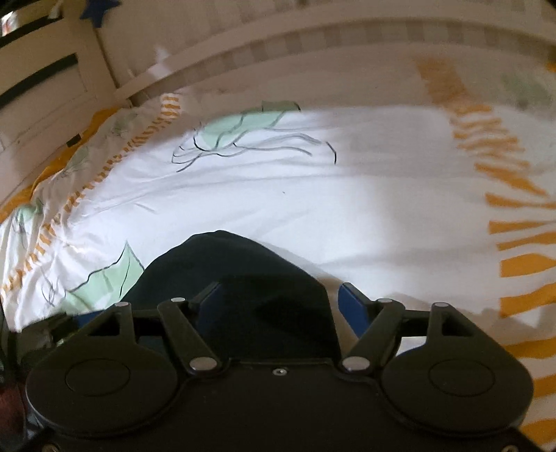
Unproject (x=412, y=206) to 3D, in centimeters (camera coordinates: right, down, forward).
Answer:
(11.3, -2.1, 20.3)

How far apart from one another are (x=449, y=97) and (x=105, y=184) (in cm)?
75.5

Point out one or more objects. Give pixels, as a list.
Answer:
- garment [236,271]

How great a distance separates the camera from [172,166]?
439mm

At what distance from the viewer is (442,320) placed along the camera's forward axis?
75 mm

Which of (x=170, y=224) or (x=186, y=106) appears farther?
(x=186, y=106)

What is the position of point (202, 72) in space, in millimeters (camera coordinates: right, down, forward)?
(-287, -571, 785)

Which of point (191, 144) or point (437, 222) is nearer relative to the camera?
point (437, 222)

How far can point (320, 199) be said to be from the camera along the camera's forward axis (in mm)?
241

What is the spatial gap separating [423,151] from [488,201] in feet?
0.337

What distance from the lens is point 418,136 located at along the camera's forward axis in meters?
0.281

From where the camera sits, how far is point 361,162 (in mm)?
256

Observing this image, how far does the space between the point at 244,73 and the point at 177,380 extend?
85.1 cm

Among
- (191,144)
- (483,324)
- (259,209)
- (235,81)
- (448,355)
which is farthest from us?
(235,81)

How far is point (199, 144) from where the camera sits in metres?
0.473

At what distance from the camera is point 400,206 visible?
0.208 metres

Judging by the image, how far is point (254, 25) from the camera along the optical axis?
0.604 metres

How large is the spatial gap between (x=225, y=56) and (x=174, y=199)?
682mm
